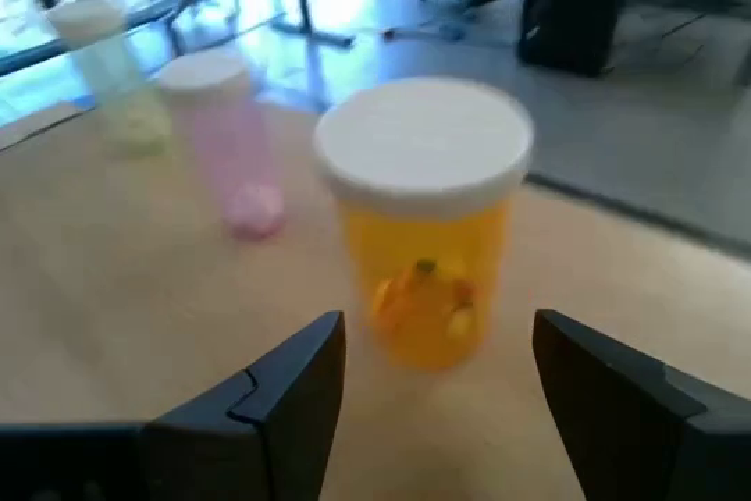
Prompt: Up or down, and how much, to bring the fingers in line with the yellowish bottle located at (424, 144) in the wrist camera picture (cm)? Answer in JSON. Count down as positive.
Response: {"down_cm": -4.4}

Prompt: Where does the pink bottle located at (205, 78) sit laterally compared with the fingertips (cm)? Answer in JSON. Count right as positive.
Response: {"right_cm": -6.8}

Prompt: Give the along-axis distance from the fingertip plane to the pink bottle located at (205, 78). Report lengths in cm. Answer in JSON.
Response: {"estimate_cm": 4.2}

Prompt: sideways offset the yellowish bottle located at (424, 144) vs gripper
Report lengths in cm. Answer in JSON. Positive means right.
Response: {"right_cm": -0.7}

